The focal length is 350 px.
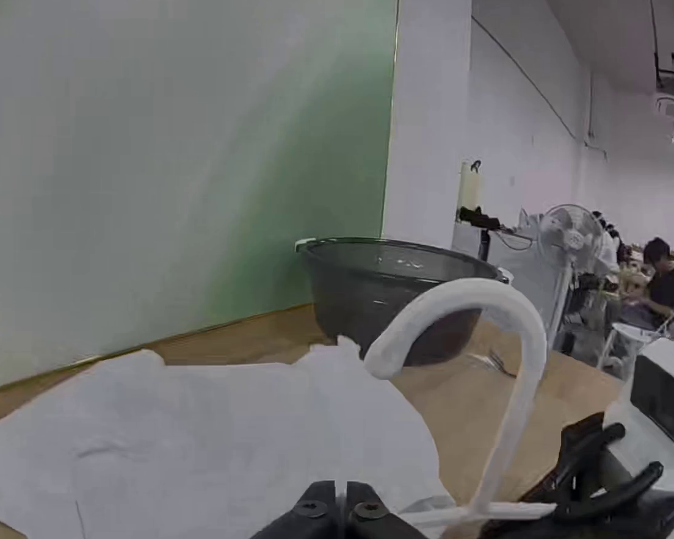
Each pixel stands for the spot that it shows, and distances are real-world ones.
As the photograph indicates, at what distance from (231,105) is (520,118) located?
488.8cm

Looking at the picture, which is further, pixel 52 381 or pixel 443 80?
pixel 443 80

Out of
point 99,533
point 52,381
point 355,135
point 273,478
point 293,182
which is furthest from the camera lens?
point 355,135

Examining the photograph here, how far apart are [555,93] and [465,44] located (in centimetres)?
474.5

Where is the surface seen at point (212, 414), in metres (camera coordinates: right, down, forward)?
(-0.134, 0.150, 0.330)

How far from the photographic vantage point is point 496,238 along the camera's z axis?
231.9cm

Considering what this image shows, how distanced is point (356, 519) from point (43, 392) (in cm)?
51.4

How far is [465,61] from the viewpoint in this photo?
76.52 inches

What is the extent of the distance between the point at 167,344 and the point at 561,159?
294.07 inches

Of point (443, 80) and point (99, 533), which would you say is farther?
point (443, 80)

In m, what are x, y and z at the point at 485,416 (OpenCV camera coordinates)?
(0.199, 0.189, 0.404)

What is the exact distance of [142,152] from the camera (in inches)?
18.39

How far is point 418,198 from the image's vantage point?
1.88 meters

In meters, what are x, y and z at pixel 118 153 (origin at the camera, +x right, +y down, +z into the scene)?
(-0.319, -0.185, 0.440)

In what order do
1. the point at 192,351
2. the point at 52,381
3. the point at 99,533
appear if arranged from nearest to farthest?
the point at 99,533 < the point at 52,381 < the point at 192,351

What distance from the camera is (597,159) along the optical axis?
6709mm

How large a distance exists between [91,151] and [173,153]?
131 mm

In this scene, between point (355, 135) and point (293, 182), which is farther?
point (355, 135)

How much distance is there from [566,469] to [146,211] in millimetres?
585

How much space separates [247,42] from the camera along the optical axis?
0.54 m

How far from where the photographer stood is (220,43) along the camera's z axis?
0.51 m

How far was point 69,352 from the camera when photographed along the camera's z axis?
16.67 inches

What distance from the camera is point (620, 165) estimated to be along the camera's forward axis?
20.466ft
